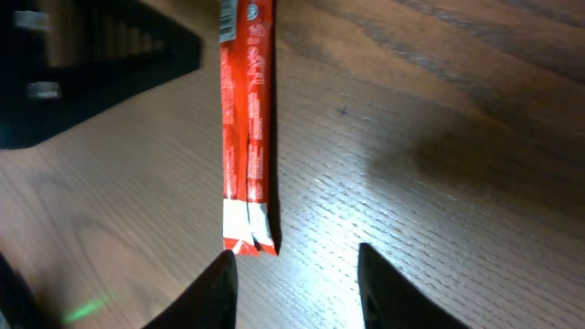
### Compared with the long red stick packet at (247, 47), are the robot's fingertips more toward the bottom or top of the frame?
The robot's fingertips are closer to the bottom edge than the long red stick packet at (247, 47).

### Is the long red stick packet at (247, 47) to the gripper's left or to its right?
From what I can see, left.

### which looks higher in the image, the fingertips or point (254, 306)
The fingertips are higher in the image.

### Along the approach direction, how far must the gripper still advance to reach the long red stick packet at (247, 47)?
Close to 3.3 in.

